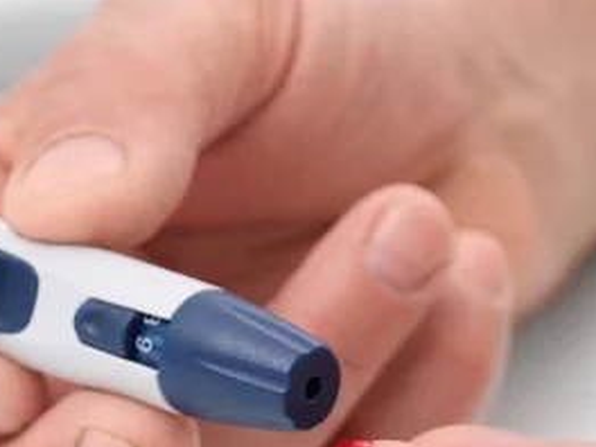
Operator: Grasp planning: width of the blue cap? Round it.
Robot: About 0.02 m.
Operator: Need depth of the lancing device from the camera. Round it.
Robot: About 0.49 m.
Operator: Quick one: depth of the white plastic body? Round it.
Robot: About 0.50 m.
